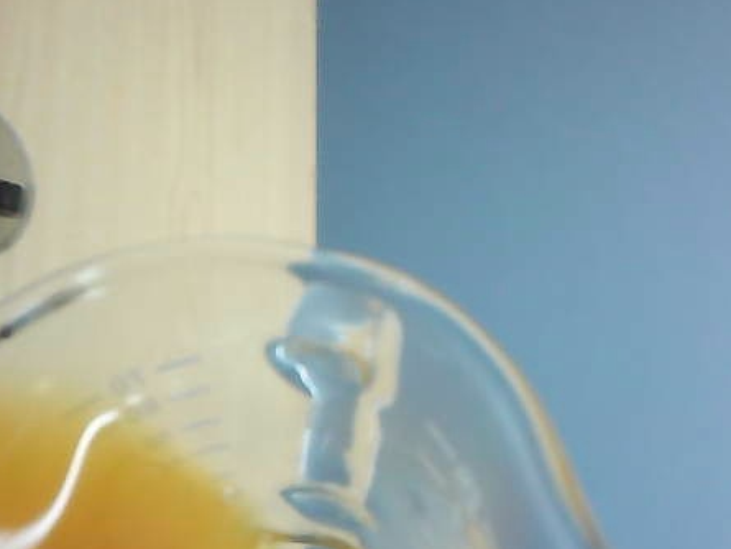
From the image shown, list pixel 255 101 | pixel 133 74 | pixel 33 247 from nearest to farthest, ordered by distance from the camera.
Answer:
pixel 33 247 → pixel 133 74 → pixel 255 101

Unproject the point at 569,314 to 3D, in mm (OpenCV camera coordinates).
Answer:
(160, 32, 594)

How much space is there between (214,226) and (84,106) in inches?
5.40

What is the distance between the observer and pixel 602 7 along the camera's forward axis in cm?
62.4

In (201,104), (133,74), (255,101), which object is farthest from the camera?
(255,101)

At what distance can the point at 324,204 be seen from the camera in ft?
2.252

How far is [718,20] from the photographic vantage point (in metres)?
0.595

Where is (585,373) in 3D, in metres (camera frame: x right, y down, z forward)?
(0.170, 0.077, 0.584)

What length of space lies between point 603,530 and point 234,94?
0.431 m

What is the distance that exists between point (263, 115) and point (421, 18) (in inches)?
7.06

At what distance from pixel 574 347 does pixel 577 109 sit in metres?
0.192

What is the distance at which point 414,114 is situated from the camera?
0.663 meters

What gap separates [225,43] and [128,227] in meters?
0.190

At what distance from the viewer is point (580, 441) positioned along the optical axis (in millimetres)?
581

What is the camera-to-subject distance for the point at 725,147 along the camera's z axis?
57.8 centimetres

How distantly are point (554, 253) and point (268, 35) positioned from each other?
29.4cm

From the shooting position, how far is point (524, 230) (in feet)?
2.014

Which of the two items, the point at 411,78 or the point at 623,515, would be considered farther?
the point at 411,78

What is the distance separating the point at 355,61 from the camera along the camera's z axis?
0.694m

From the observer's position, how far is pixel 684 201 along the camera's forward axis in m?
0.581

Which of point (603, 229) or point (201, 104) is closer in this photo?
point (201, 104)

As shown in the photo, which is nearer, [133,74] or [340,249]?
[133,74]

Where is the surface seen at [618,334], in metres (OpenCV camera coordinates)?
(0.194, 0.046, 0.581)
